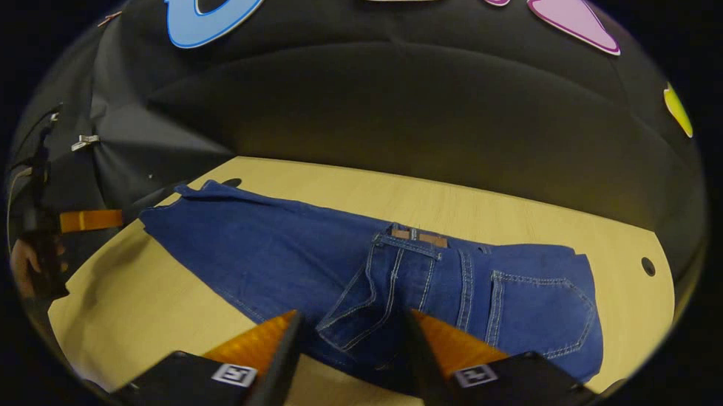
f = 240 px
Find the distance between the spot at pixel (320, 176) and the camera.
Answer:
17.5 in
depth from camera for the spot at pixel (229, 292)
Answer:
8.8 in
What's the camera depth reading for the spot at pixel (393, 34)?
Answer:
8.9 in
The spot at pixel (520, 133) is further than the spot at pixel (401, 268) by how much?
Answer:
3.0 in
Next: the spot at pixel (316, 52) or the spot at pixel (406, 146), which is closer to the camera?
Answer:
the spot at pixel (316, 52)
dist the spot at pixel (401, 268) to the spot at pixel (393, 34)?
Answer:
12.2 in
